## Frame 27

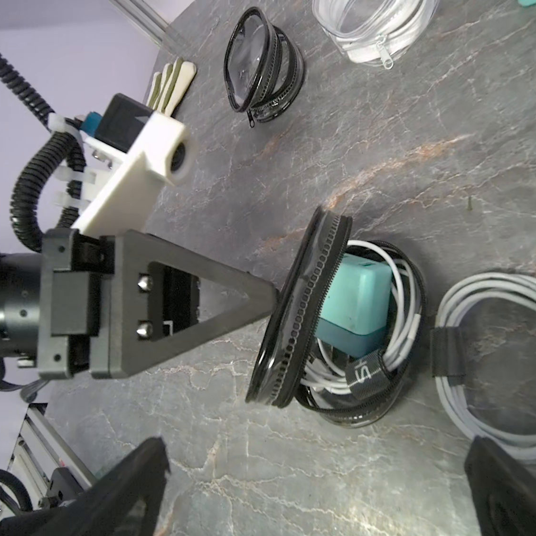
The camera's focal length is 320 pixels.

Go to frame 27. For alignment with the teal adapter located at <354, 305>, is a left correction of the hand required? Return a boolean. False
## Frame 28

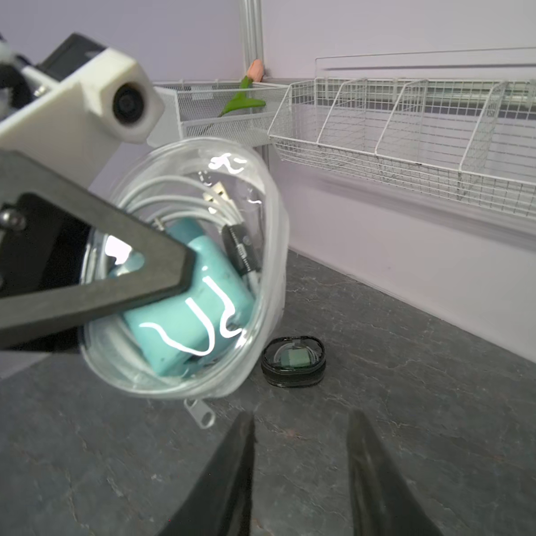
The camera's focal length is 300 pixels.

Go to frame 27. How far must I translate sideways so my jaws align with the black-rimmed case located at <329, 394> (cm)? 0.8 right
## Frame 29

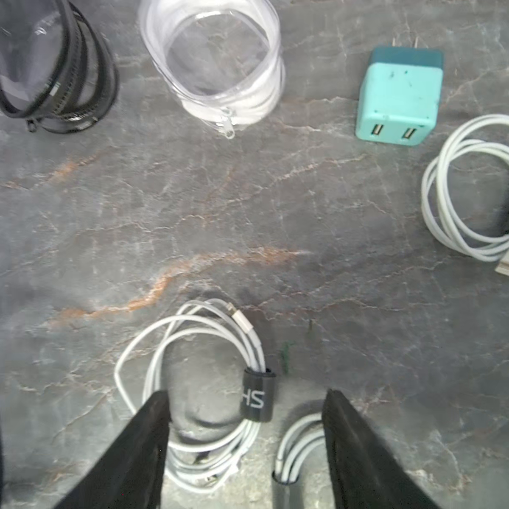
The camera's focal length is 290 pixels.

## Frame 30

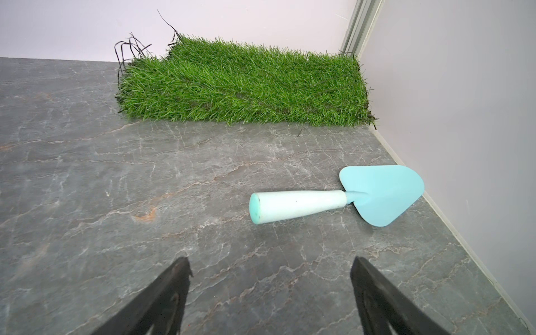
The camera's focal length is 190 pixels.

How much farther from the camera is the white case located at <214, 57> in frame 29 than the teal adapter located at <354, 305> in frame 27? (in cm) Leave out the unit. 5.2
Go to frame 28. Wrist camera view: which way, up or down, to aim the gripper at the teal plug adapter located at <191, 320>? up
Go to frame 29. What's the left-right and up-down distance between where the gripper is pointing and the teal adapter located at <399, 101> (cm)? 8.7 right, 8.5 up
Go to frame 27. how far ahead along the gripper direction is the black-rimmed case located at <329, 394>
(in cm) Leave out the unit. 7.7
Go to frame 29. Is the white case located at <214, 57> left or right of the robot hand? left
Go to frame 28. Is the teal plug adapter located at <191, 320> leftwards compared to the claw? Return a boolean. True
